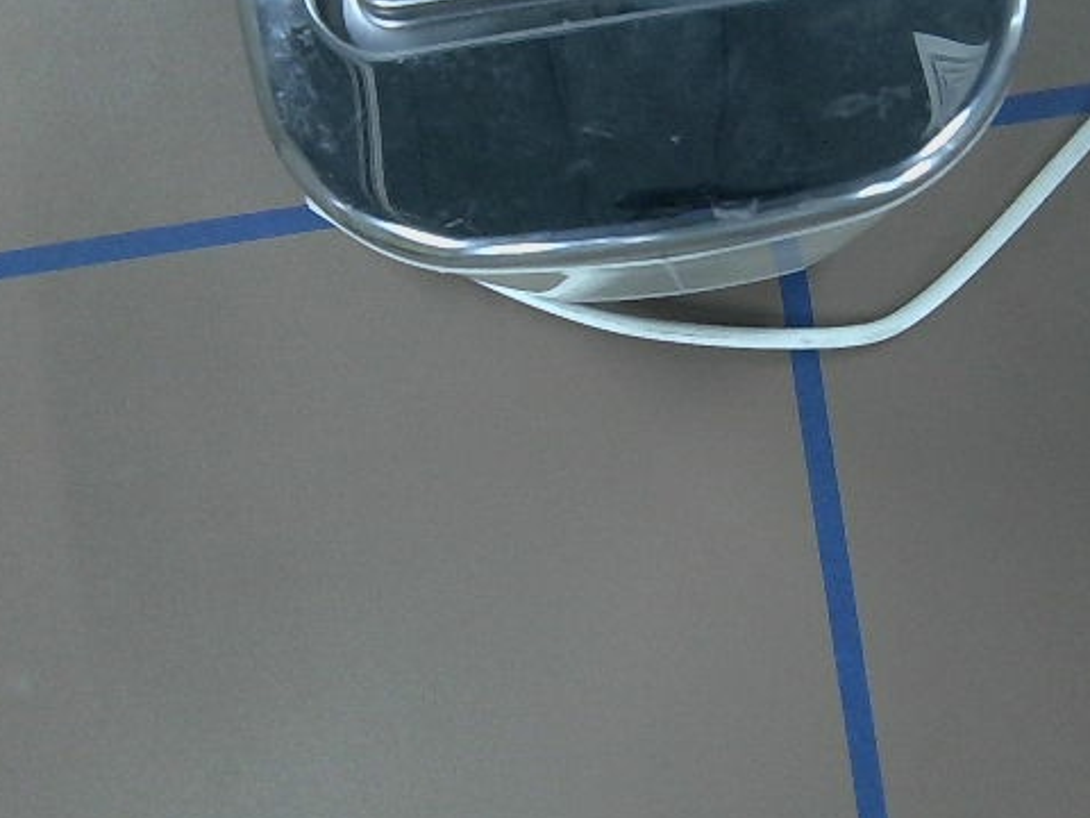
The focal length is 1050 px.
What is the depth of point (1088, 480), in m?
0.367
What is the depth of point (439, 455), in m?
0.385
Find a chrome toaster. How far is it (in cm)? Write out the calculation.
Location: (618, 3)
Edge pixels: (253, 62), (1013, 62)
Size in the image = 1013 - 253 = 760 px
True size ~ 14.4 cm
Distance from the camera = focal length * true size / size in the image = 1050 * 14.4 / 760 = 19.9 cm
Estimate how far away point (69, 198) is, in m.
0.397
